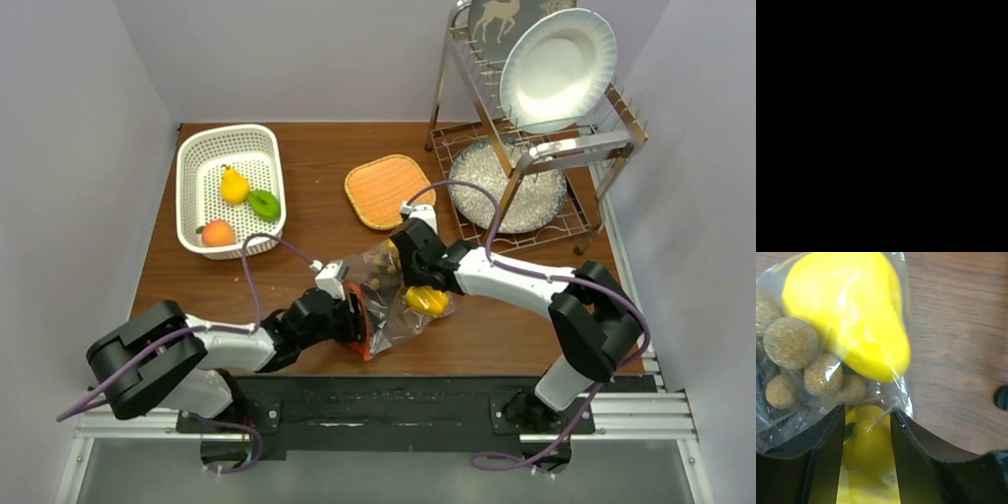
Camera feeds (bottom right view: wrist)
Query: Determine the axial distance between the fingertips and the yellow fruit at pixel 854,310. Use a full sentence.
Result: Depth-wise, along the approach, the yellow fruit at pixel 854,310 lies in front of the fingers by 1.3 inches.
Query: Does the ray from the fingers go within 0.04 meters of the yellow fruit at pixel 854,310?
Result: no
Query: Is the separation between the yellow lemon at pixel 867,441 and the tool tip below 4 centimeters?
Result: yes
